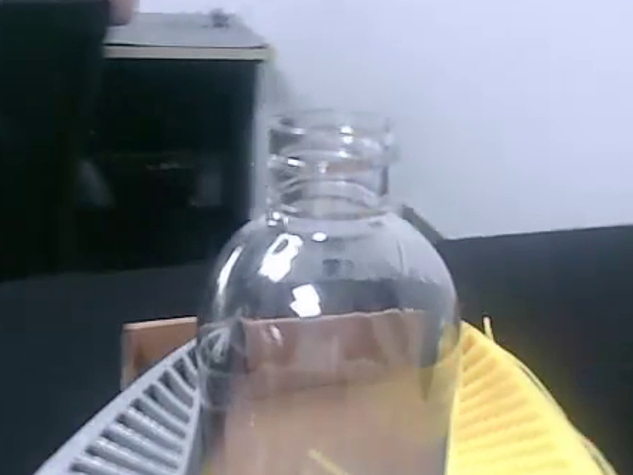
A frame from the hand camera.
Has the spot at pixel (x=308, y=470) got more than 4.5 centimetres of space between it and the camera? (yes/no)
Yes.
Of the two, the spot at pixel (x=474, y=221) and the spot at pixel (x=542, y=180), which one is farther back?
The spot at pixel (x=474, y=221).
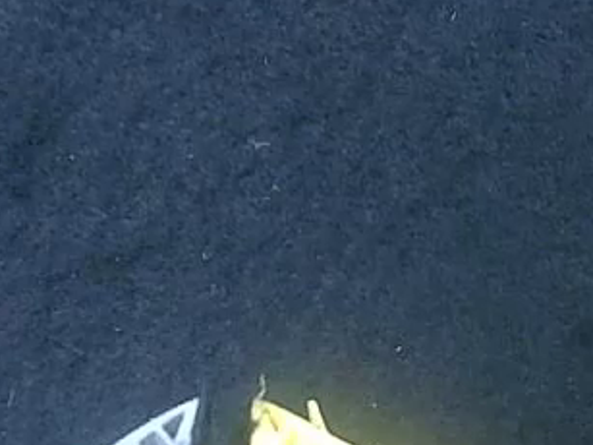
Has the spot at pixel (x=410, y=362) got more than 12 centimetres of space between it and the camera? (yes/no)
Yes.
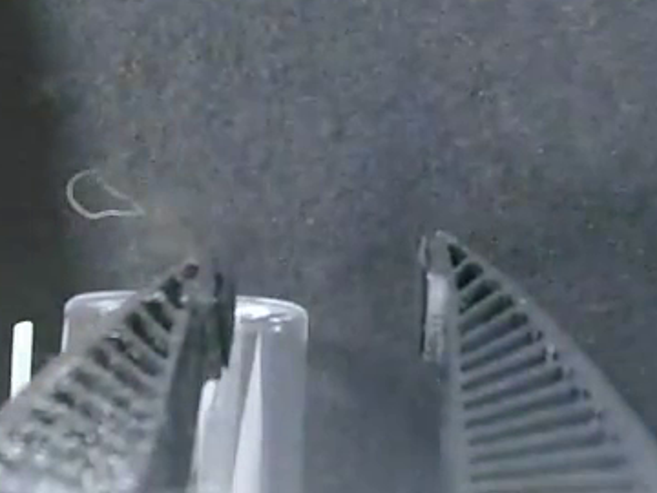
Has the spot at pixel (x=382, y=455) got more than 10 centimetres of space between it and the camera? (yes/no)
Yes.
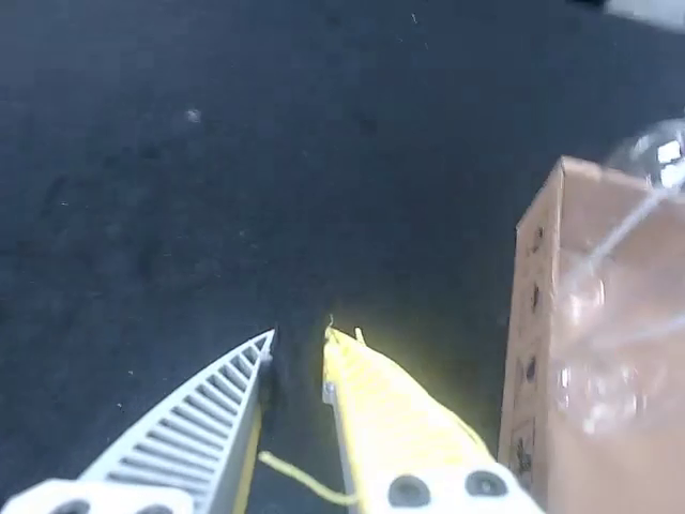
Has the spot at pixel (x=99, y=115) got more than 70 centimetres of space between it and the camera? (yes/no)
No.
